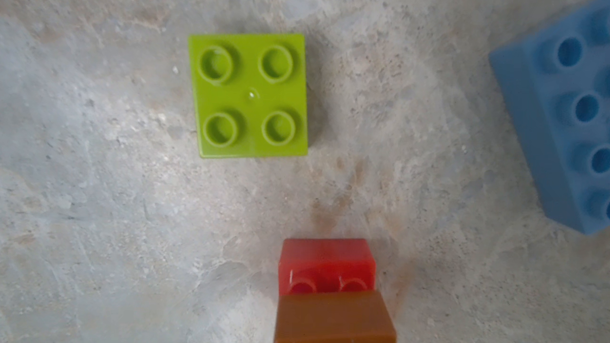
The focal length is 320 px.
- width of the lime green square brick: 0.031 metres
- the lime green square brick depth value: 0.091 metres
